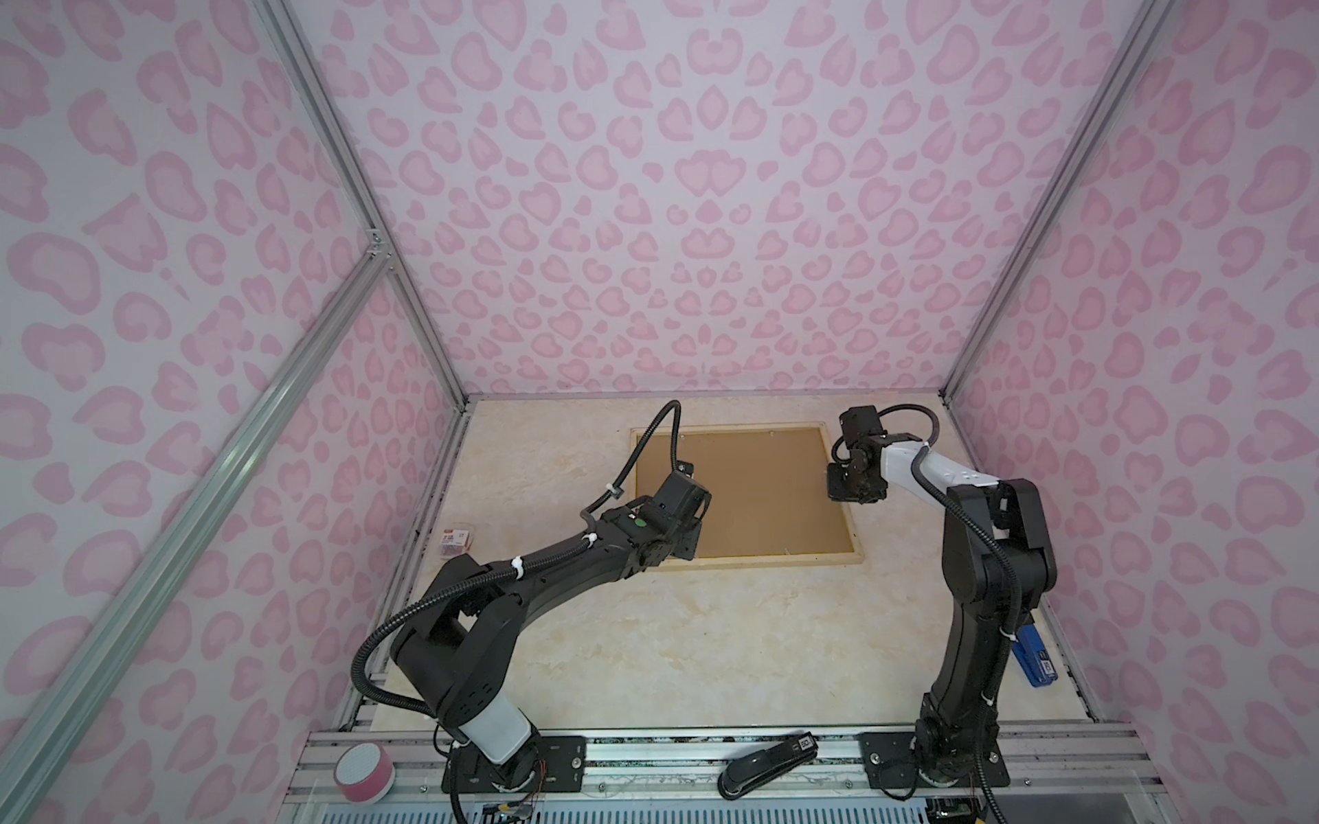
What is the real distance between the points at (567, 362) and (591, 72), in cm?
57.3
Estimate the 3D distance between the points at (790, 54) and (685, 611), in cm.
89.6
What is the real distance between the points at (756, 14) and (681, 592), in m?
0.905
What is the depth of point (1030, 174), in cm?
88.6
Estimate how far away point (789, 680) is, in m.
0.828
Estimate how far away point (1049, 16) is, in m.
0.724
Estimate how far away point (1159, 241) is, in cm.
73.6
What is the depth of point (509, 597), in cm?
46.9
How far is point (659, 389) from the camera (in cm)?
125.2
